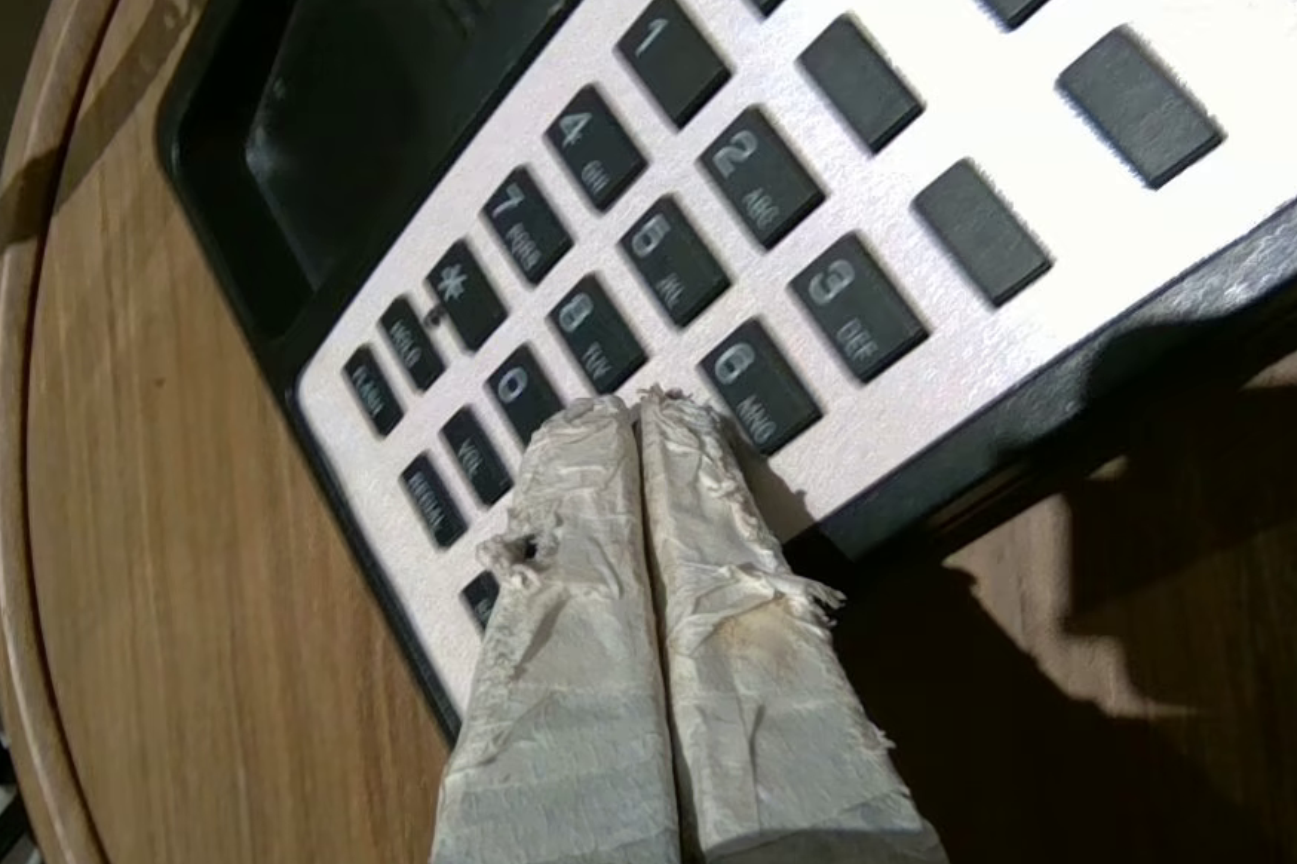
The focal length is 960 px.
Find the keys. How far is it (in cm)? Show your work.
Pixel: (665, 257)
Opposite edges: (642, 218), (706, 306)
Size in pixels = √((706 − 642)² + (306 − 218)²) = 109 px
Physical size ≈ 1.6 cm
Depth = focal length × physical size / size in pixels = 960 × 1.6 / 109 = 14.1 cm
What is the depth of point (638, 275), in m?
0.135
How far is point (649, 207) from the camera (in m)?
0.133
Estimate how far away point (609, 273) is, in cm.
13.8
